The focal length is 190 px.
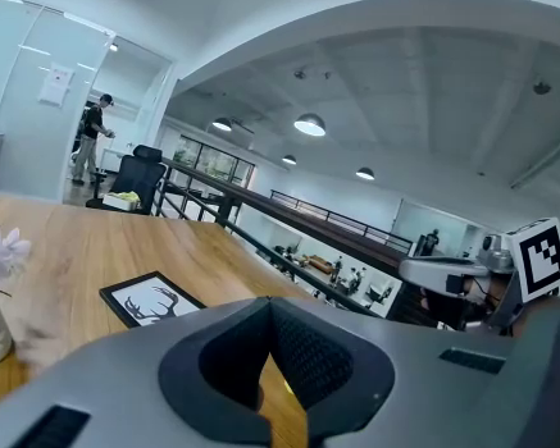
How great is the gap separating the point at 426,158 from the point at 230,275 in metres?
6.272

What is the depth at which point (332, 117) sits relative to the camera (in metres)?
4.559

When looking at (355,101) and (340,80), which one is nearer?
(340,80)

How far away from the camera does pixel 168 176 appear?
6.580 ft

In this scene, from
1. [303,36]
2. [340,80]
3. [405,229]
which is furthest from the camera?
[405,229]

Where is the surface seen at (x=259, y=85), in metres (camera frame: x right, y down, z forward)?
(-0.453, -3.318, 3.932)

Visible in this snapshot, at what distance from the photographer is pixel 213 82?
4.180 m

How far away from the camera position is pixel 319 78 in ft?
10.488

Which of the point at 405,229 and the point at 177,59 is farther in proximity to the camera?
the point at 405,229

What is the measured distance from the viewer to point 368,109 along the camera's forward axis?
12.160 feet

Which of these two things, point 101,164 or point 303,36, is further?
point 101,164

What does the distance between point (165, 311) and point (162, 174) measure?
6.618ft

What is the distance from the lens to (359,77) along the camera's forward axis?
111.34 inches

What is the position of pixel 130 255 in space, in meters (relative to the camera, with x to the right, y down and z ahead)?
(-0.408, 0.095, 0.446)

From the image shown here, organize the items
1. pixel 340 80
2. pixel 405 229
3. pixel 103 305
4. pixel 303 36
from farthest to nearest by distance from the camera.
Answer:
pixel 405 229 → pixel 340 80 → pixel 303 36 → pixel 103 305

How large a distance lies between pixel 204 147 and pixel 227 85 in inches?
77.80

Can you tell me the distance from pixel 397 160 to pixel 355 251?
6.004 metres

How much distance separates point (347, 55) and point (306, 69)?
0.899 m

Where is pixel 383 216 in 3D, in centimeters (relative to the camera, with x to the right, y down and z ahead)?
(313.4, -17.3, 552.4)

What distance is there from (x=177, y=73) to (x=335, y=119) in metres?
3.979

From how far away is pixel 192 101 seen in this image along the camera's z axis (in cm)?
460.4

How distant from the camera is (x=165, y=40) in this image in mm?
1742

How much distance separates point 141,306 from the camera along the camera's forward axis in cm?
30.9
